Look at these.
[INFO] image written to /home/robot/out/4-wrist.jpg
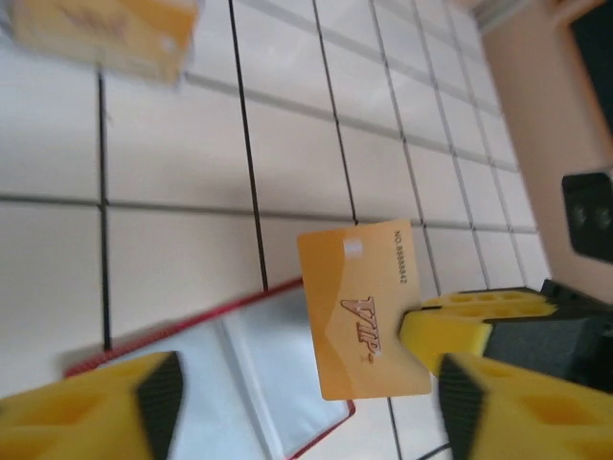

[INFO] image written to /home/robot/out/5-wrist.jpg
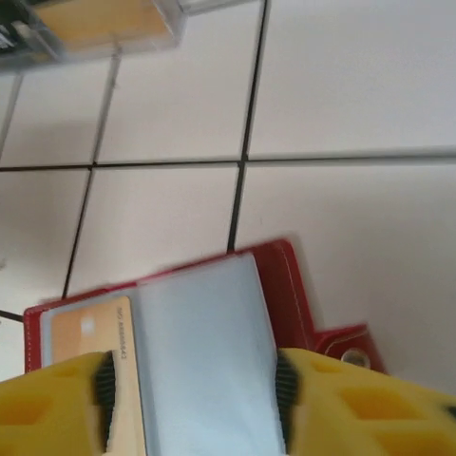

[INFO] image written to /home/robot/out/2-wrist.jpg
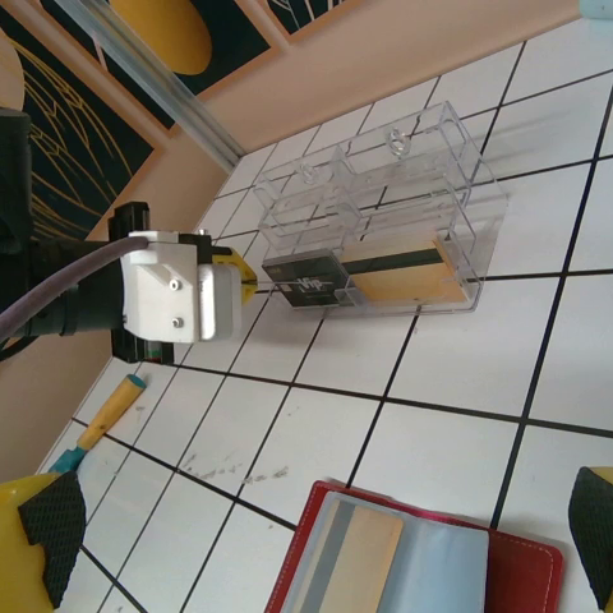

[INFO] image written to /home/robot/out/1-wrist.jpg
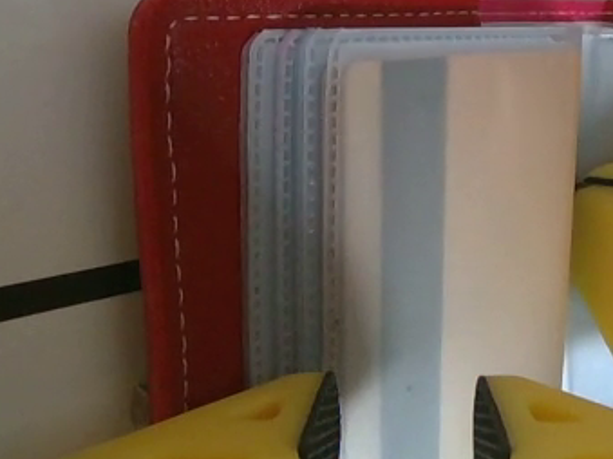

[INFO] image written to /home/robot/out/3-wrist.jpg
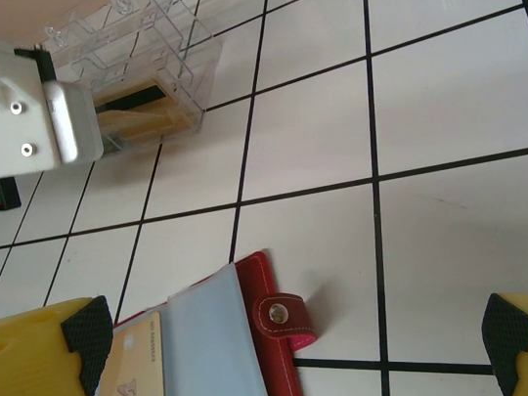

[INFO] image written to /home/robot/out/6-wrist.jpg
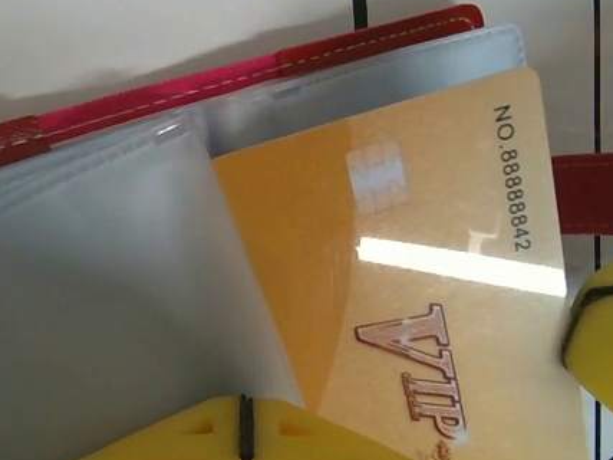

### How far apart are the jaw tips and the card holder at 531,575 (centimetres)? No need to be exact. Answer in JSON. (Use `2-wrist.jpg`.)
{"result_cm": 19}

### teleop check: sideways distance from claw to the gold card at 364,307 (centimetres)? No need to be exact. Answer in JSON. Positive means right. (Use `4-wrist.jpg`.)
{"right_cm": 3}

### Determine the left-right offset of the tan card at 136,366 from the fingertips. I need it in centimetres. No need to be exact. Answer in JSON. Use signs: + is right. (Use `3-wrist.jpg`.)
{"right_cm": -10}

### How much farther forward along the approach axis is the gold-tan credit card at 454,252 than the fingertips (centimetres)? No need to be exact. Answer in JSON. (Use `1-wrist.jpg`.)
{"result_cm": 2}

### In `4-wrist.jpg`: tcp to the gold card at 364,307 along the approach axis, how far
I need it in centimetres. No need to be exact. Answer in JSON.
{"result_cm": 8}

